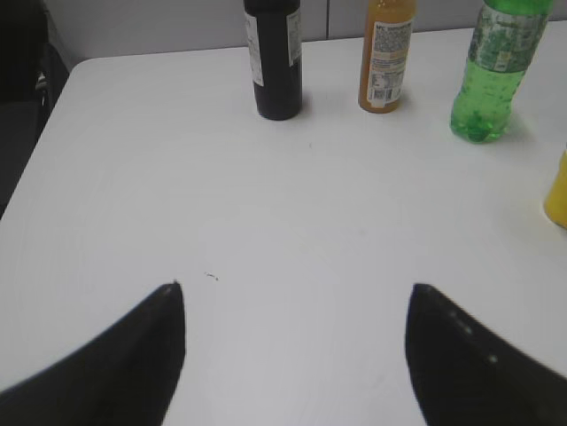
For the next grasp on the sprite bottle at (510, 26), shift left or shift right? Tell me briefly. right
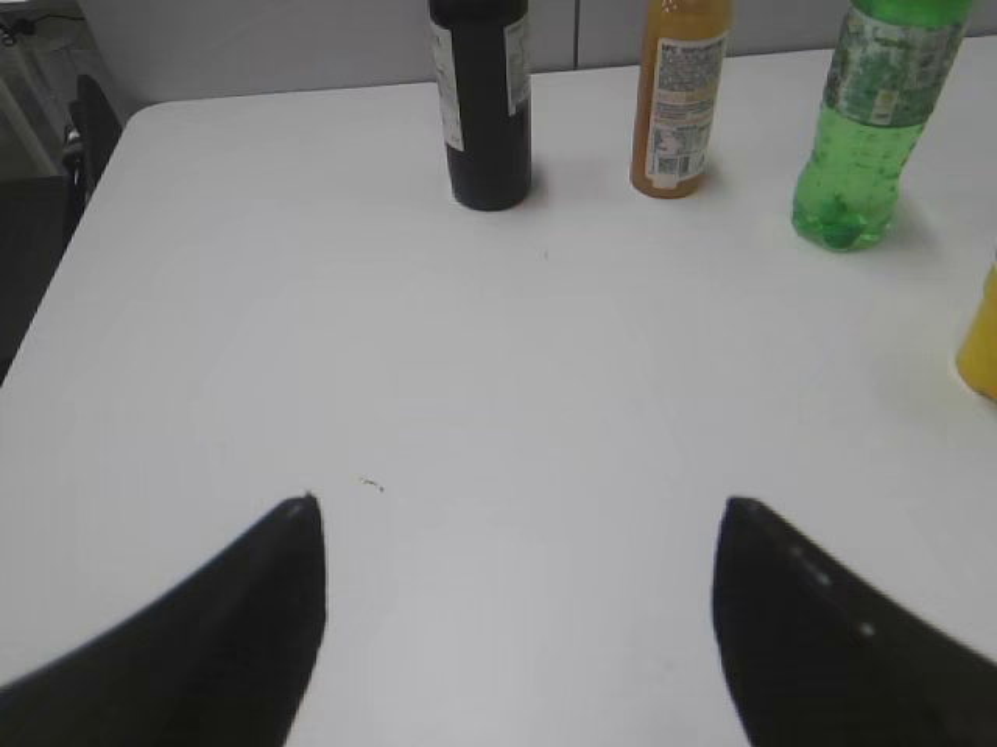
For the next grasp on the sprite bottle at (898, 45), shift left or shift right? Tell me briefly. right
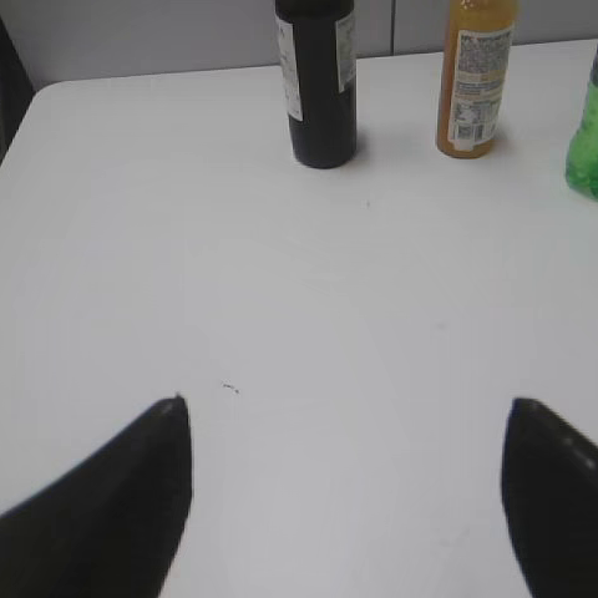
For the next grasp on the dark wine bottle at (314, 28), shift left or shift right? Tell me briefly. left
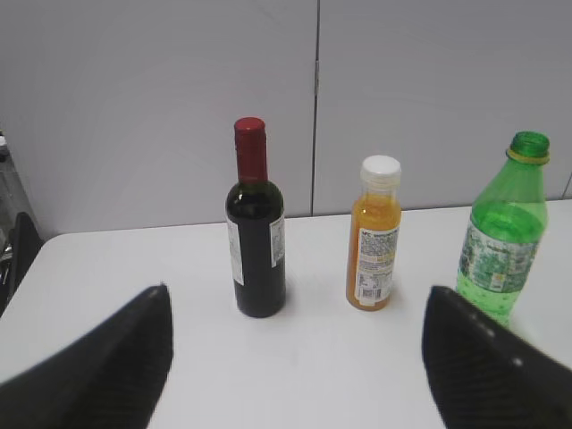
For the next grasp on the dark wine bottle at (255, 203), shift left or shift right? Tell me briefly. left
